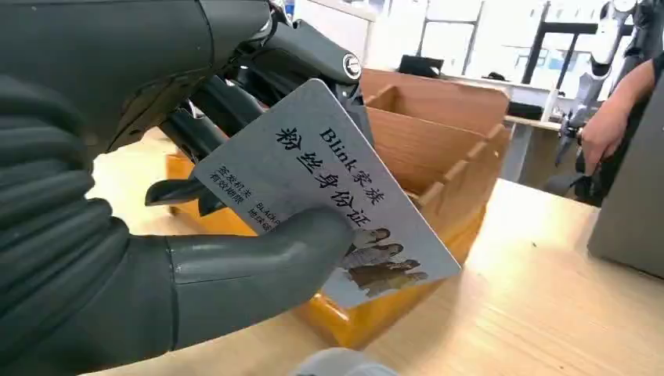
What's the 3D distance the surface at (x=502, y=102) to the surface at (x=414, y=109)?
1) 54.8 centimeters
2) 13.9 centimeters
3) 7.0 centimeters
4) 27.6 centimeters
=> 3
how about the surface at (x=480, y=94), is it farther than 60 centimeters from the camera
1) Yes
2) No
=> 2
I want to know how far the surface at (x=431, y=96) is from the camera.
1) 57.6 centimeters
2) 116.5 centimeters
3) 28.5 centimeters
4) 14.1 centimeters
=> 3
